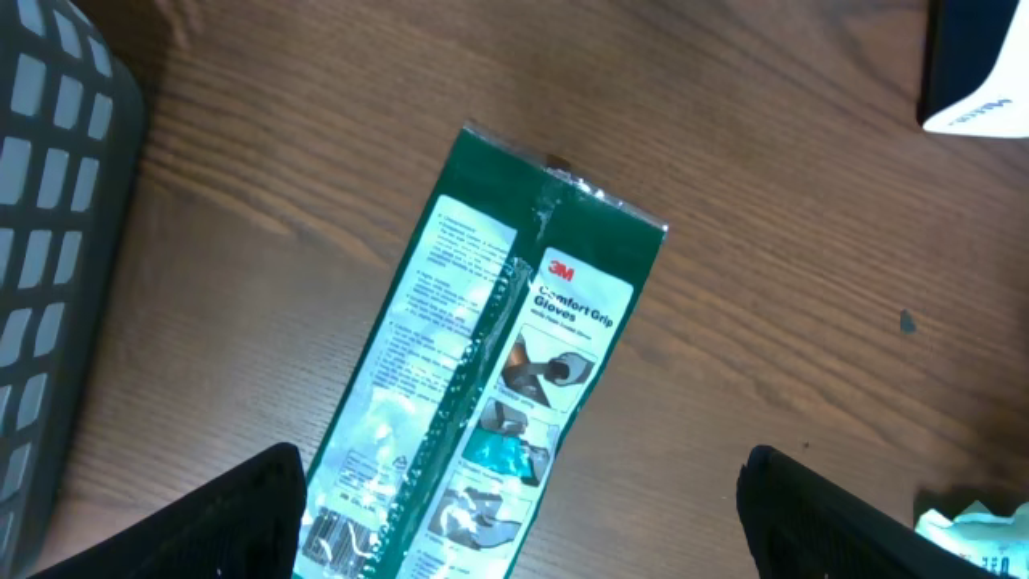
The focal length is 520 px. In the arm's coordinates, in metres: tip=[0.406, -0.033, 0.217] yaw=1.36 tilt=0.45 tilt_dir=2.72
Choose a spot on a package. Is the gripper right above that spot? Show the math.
Package: pixel (523, 272)
Going straight down, the gripper lands at: (480, 340)
Gap right in the image: about 0.024 m
Gap up in the image: about 0.040 m
Image right, in the arm's axes = (cos(yaw), sin(yaw)) = (cos(1.36), sin(1.36)) = (0.209, 0.978)
Image up, in the arm's axes = (-sin(yaw), cos(yaw)) = (-0.978, 0.209)
Move = gap right * image right + gap up * image up = 0.024 * (0.209, 0.978) + 0.040 * (-0.978, 0.209) = (-0.034, 0.032) m
Target = tip + move = (0.406, -0.033) + (-0.034, 0.032) = (0.372, -0.001) m
Length of the move = sqrt((-0.034)^2 + 0.032^2) = 0.047 m
Lined up (within 0.02 m)? 0.047 >= 0.02, so no
